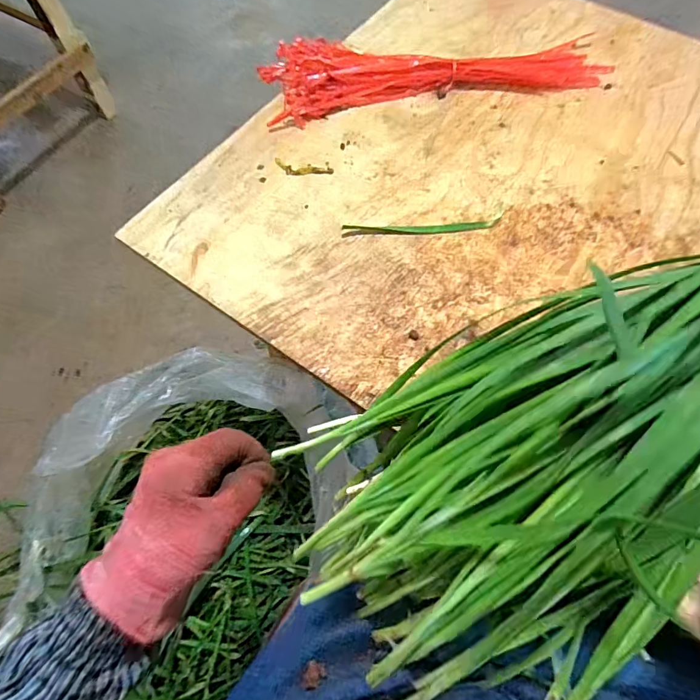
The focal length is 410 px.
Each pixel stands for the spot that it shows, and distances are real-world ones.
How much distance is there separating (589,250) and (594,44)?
0.30 m

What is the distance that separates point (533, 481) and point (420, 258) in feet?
0.72

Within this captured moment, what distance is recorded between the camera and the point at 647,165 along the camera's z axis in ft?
1.36

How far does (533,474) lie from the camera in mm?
209

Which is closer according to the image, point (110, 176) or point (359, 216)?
point (359, 216)

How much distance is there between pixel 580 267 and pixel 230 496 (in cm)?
33.8

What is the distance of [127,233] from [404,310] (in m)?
0.26

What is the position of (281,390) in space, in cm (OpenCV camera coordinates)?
(-8.4, 4.9, 50.6)

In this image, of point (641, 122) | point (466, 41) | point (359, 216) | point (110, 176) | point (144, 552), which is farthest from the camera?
point (110, 176)

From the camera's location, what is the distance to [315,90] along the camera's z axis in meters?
0.43

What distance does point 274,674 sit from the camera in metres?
0.30

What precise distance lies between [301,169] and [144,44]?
3.425 feet

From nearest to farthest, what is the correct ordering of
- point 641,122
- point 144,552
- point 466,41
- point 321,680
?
point 144,552 < point 321,680 < point 641,122 < point 466,41

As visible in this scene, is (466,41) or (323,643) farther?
(466,41)

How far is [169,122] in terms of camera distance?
118.0 centimetres

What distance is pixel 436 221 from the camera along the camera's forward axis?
386mm

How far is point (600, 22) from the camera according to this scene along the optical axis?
509 mm

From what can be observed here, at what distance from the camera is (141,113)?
1.14 metres

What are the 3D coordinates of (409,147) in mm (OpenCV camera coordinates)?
(61, -207, 420)

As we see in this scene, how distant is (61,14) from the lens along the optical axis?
3.066 feet

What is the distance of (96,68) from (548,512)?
1353mm

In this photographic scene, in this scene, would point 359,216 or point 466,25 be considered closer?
point 359,216

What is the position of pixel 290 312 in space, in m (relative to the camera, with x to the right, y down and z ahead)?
(-0.050, -0.032, 0.346)
